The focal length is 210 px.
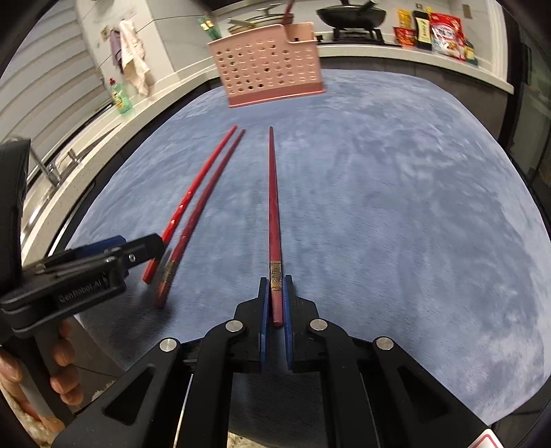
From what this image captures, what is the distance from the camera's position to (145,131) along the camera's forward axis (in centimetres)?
45.5

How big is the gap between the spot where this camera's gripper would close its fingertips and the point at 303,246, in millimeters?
35

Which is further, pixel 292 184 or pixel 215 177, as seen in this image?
pixel 215 177

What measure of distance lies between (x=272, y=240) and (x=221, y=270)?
42 millimetres

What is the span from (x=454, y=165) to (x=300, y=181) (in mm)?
167

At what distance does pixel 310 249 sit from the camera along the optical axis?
14.1cm

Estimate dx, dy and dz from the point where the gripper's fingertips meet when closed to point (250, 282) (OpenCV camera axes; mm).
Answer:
(-19, -4, 6)

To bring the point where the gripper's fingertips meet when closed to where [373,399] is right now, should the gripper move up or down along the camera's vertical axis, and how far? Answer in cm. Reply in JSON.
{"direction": "down", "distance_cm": 2.0}

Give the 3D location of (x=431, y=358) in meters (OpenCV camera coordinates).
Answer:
(0.086, 0.071, 0.080)

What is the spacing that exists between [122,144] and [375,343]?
581 mm

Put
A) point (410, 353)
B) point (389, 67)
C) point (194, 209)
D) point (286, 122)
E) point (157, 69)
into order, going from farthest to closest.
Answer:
point (157, 69), point (389, 67), point (286, 122), point (194, 209), point (410, 353)

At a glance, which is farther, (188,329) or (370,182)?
(370,182)

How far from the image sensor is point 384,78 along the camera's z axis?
0.351 metres

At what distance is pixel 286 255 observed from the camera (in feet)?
0.466

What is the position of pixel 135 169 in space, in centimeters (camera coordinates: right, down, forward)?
(-24.6, -10.8, 30.1)

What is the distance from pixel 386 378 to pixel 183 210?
0.660 feet

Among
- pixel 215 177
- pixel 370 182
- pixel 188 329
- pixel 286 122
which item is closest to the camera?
pixel 188 329

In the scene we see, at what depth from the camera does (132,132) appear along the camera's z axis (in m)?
0.407

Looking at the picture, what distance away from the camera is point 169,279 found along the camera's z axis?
5.80 inches

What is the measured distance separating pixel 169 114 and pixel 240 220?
583 mm

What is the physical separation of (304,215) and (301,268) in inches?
1.74

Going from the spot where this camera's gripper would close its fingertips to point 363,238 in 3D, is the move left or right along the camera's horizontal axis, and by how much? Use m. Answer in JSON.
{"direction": "right", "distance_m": 0.058}

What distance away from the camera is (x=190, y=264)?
15.4cm

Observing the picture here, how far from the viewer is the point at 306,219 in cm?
15.7

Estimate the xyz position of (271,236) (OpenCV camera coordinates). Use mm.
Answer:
(-4, 3, 149)

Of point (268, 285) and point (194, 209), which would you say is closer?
point (268, 285)

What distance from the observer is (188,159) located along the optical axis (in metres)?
0.257
